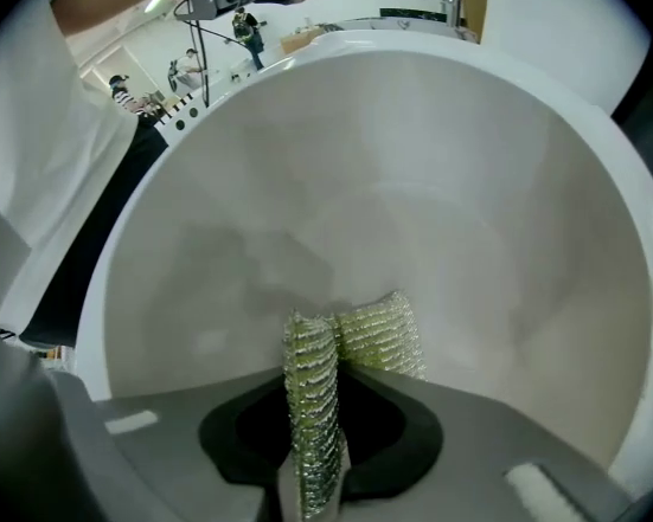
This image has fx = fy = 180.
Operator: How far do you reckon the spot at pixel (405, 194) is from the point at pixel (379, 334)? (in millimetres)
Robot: My estimate is 101 millimetres.
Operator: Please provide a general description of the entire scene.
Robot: The view looks into a large, rounded white container with a smooth, empty-looking interior. In the foreground, two shiny, ridged, greenish-silver pieces stand near a black and grey gripper assembly. Several people are visible in a bright indoor space in the background at the upper left.
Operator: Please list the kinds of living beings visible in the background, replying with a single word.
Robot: People
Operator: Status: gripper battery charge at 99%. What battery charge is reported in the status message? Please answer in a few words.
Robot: 99% battery charge
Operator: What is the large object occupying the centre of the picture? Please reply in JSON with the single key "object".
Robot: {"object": "rounded white container"}
